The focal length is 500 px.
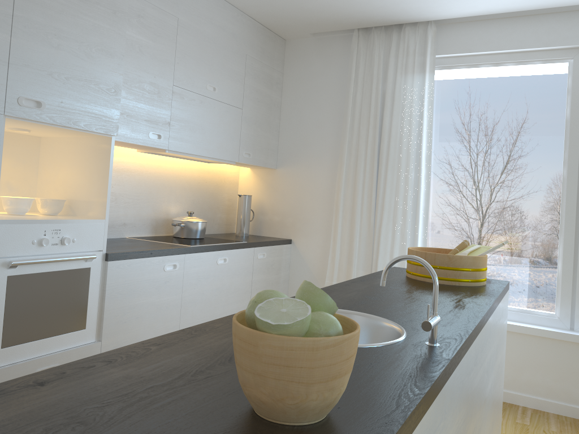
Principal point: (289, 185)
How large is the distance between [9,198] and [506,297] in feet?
8.01

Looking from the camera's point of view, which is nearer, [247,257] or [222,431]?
[222,431]

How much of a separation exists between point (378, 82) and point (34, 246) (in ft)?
9.02

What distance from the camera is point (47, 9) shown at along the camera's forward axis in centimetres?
218

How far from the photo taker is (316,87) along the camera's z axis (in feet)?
14.0

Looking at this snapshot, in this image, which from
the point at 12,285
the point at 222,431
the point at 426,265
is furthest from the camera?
the point at 12,285

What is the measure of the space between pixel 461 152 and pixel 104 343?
2.76m

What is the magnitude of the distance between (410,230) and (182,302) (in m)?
1.77

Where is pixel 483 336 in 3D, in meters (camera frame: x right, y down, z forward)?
(0.64, 0.50, 1.65)

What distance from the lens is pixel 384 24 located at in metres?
3.90

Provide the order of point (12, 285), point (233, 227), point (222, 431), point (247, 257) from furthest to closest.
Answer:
point (233, 227) > point (247, 257) > point (12, 285) > point (222, 431)

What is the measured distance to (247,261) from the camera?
370cm

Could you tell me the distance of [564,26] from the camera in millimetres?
3422

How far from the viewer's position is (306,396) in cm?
72

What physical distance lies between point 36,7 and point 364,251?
2.75 m

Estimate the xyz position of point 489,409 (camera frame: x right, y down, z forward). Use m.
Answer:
(0.78, 0.87, 1.95)

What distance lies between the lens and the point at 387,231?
380 centimetres

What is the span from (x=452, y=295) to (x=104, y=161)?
179 centimetres

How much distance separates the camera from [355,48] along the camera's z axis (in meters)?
4.05

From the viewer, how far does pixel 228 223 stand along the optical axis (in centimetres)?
449

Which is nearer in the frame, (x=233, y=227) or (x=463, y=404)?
(x=463, y=404)

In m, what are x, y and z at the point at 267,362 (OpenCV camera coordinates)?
(-0.03, 0.25, 0.72)

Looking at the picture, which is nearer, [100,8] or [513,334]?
[100,8]
